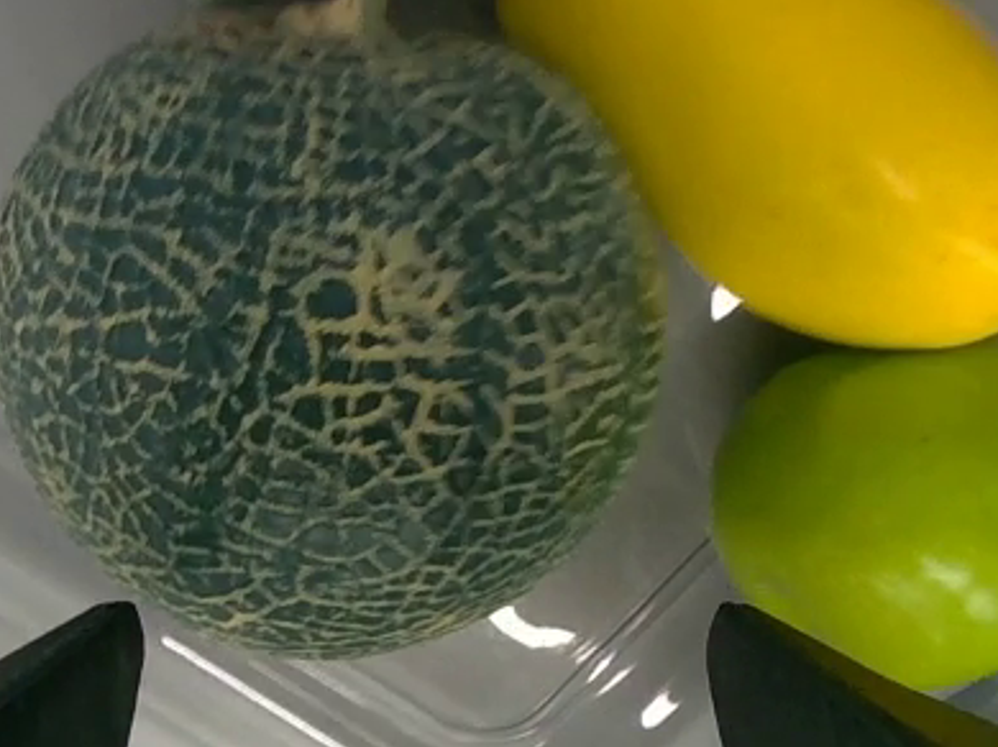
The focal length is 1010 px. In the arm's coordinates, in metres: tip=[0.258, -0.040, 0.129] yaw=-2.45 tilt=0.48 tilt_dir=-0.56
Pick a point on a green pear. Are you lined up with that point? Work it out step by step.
Green pear: pixel (922, 500)
Going straight down, the gripper lands at: (501, 384)
Offset right in the picture: about 0.084 m
Offset up in the picture: about 0.003 m
Picture right, in the arm's axes = (cos(yaw), sin(yaw)) = (cos(-2.45), sin(-2.45)) = (-0.770, -0.638)
Picture up, in the arm's axes = (-sin(yaw), cos(yaw)) = (0.638, -0.770)
Move = offset right * picture right + offset up * picture up = 0.084 * (-0.770, -0.638) + 0.003 * (0.638, -0.770) = (-0.063, -0.056) m
Goal = tip + move = (0.258, -0.040) + (-0.063, -0.056) = (0.195, -0.096) m
Distance to move = sqrt((-0.063)^2 + (-0.056)^2) = 0.084 m
Lined up (within 0.02 m)? 0.084 >= 0.02, so no
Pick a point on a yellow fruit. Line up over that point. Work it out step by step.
Yellow fruit: pixel (797, 101)
Going straight down, the gripper lands at: (501, 384)
Offset right in the picture: about 0.055 m
Offset up in the picture: about 0.071 m
Picture right, in the arm's axes = (cos(yaw), sin(yaw)) = (cos(-2.45), sin(-2.45)) = (-0.770, -0.638)
Picture up, in the arm's axes = (-sin(yaw), cos(yaw)) = (0.638, -0.770)
Move = offset right * picture right + offset up * picture up = 0.055 * (-0.770, -0.638) + 0.071 * (0.638, -0.770) = (0.003, -0.090) m
Goal = tip + move = (0.258, -0.040) + (0.003, -0.090) = (0.261, -0.130) m
Distance to move = sqrt(0.003^2 + (-0.090)^2) = 0.090 m
Lined up already (within 0.02 m)? 0.090 >= 0.02, so no
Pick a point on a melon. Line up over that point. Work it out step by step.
Melon: pixel (331, 333)
Going straight down, the gripper lands at: (501, 384)
Offset right in the picture: about -0.011 m
Offset up in the picture: about 0.044 m
Picture right, in the arm's axes = (cos(yaw), sin(yaw)) = (cos(-2.45), sin(-2.45)) = (-0.770, -0.638)
Picture up, in the arm's axes = (-sin(yaw), cos(yaw)) = (0.638, -0.770)
Move = offset right * picture right + offset up * picture up = -0.011 * (-0.770, -0.638) + 0.044 * (0.638, -0.770) = (0.037, -0.027) m
Goal = tip + move = (0.258, -0.040) + (0.037, -0.027) = (0.295, -0.067) m
Distance to move = sqrt(0.037^2 + (-0.027)^2) = 0.046 m
Lined up already (within 0.02 m)? 0.046 >= 0.02, so no
